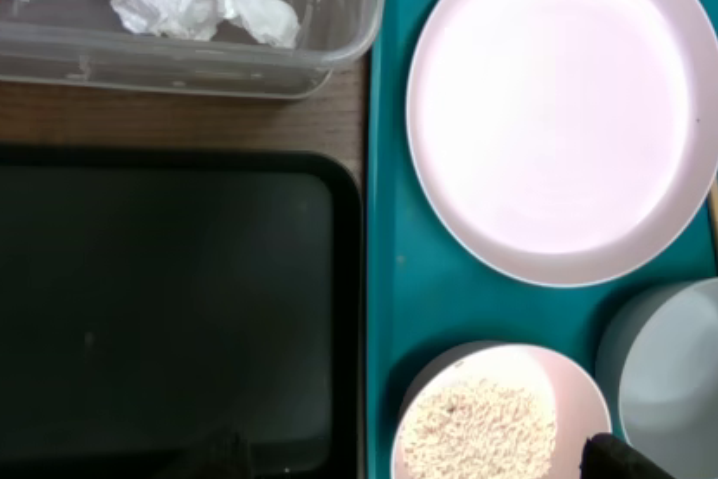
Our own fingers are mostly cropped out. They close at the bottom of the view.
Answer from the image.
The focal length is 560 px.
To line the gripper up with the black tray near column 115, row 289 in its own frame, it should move 15.2 cm left and 6.6 cm down.
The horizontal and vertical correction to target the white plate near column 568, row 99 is 8.4 cm right and 1.3 cm up.
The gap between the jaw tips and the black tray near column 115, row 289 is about 24.0 cm.
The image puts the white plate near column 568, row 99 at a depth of 31.5 cm.
